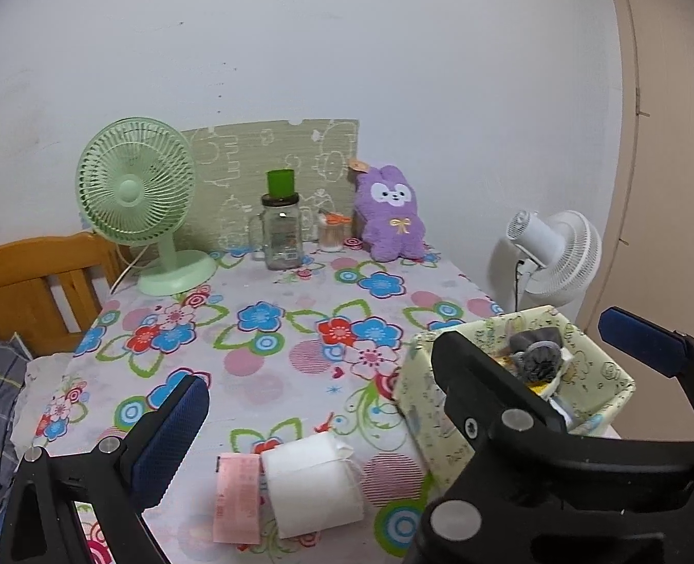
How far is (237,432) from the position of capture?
11.28 inches

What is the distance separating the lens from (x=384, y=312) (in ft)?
1.585

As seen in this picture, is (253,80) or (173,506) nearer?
(173,506)

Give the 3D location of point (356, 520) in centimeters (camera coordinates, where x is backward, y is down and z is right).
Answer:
(-20.2, 19.1, 0.9)

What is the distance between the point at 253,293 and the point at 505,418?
1.683 feet

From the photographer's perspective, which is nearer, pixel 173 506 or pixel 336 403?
pixel 173 506

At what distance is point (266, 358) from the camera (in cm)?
38.7

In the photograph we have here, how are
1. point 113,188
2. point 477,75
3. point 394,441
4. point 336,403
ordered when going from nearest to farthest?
point 394,441
point 336,403
point 113,188
point 477,75

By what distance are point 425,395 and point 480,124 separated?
0.740 meters

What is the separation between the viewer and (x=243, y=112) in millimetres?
570

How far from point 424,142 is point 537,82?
0.454m

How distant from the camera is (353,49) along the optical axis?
0.556m

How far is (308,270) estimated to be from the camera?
0.607 meters

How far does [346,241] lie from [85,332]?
76.1cm

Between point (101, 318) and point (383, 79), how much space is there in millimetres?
757

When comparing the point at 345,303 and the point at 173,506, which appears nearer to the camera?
the point at 173,506

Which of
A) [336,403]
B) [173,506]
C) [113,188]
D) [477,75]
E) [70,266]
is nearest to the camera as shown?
[173,506]

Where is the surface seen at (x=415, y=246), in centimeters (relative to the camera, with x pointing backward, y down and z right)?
(-64.7, -7.4, 14.3)

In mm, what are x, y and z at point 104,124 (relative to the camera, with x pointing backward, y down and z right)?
(-477, -353, -528)

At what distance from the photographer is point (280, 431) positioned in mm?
291

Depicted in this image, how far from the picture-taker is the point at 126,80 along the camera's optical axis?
0.449 meters

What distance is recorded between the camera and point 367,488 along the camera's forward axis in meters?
0.238

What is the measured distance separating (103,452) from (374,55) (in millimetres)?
765
